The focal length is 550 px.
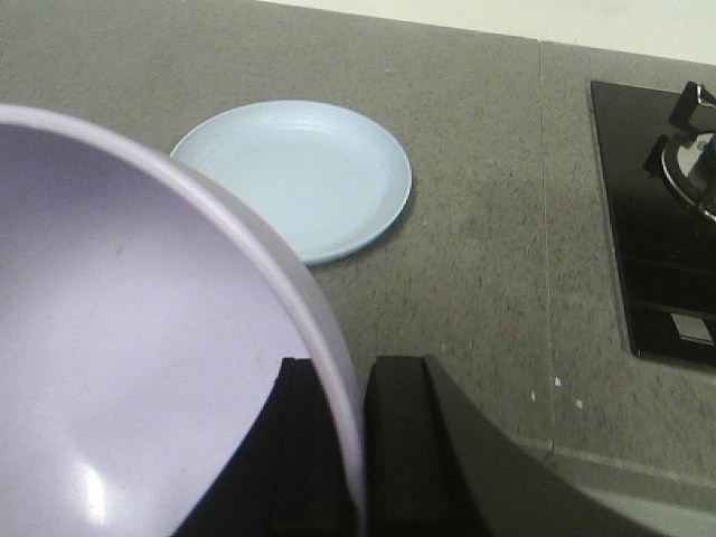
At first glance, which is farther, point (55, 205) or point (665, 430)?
point (665, 430)

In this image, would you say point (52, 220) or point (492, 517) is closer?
point (492, 517)

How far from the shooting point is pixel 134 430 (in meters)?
0.167

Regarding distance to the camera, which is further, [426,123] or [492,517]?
[426,123]

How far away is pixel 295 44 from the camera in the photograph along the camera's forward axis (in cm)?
73.9

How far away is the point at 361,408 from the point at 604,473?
1.067ft

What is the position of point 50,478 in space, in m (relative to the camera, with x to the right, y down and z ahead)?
(-0.088, 0.066, 0.161)

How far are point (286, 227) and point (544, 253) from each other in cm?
22.6

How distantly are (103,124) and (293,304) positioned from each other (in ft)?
1.788

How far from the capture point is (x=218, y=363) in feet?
0.525

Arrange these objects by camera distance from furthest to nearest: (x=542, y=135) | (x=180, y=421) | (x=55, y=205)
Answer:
(x=542, y=135), (x=180, y=421), (x=55, y=205)

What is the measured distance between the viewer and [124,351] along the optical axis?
0.165 m

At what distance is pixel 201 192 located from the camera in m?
0.095

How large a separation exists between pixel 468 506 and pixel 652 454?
14.36 inches

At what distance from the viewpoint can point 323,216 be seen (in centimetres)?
49.3

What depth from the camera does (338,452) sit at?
3.43 inches

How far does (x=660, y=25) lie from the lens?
732mm

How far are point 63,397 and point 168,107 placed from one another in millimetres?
513

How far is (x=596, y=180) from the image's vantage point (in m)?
0.559

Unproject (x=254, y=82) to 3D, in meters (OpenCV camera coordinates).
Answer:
(-0.123, -0.202, 0.668)

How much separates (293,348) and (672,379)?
0.363m

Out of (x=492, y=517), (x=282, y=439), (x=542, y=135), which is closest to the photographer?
(x=492, y=517)

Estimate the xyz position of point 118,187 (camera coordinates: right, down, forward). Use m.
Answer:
(-0.059, -0.015, 0.137)
